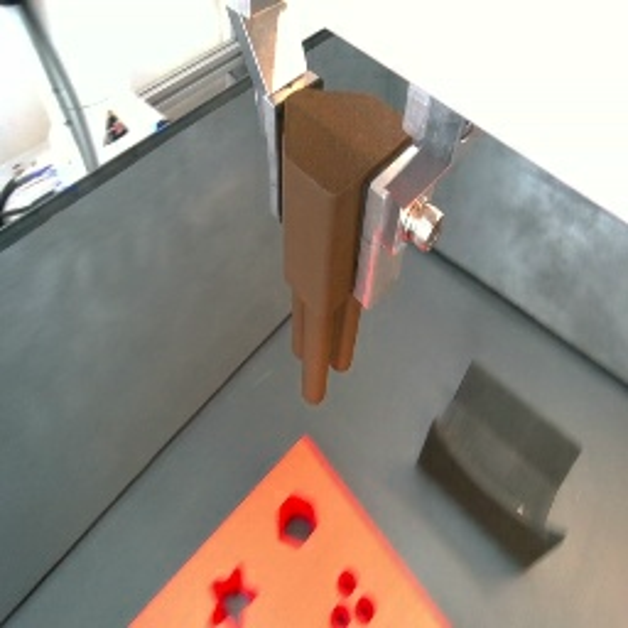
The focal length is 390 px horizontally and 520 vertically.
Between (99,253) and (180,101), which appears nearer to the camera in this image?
(99,253)

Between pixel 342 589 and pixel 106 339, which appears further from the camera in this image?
pixel 106 339

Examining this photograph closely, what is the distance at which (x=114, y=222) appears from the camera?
39.5cm

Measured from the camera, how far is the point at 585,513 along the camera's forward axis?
1.258 ft

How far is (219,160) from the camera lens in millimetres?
456

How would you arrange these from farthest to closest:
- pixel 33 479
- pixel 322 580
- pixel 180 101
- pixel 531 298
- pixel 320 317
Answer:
pixel 180 101, pixel 531 298, pixel 33 479, pixel 322 580, pixel 320 317

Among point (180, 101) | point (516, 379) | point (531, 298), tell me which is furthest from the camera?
point (180, 101)

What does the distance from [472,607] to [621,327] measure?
30.8 centimetres

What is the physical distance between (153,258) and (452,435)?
35.7 cm

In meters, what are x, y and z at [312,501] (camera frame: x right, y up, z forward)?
(0.006, -0.125, 0.346)

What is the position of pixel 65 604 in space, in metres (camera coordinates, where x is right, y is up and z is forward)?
(-0.225, -0.201, 0.354)

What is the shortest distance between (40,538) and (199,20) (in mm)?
887

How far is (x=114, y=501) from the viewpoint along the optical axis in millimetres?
395

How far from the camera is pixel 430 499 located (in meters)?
0.394

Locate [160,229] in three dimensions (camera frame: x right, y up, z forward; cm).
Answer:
(-16.0, 7.2, 42.0)

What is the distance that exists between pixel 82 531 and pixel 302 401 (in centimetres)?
24.6

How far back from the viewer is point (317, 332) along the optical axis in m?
0.160

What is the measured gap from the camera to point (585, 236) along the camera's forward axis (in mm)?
468

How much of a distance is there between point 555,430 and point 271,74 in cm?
40.3

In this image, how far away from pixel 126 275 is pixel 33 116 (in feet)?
1.658

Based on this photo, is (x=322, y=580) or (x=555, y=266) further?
(x=555, y=266)

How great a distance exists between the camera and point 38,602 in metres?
0.355

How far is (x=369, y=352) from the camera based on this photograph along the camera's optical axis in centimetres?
48.4
